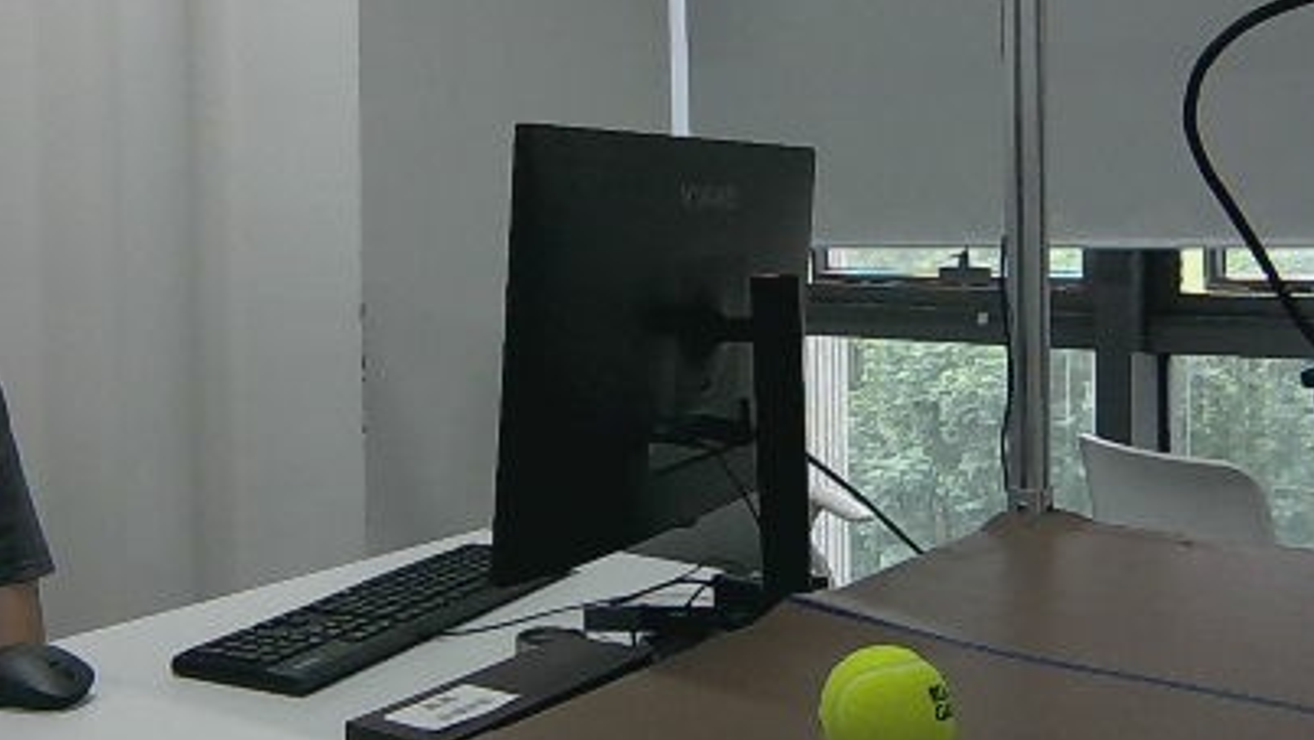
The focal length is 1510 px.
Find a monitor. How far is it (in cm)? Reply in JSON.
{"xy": [657, 249], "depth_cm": 118.3}
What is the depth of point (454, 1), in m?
2.54
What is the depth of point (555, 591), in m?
1.49
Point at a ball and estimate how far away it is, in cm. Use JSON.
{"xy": [888, 722], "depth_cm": 72.7}
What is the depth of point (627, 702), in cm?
87.4
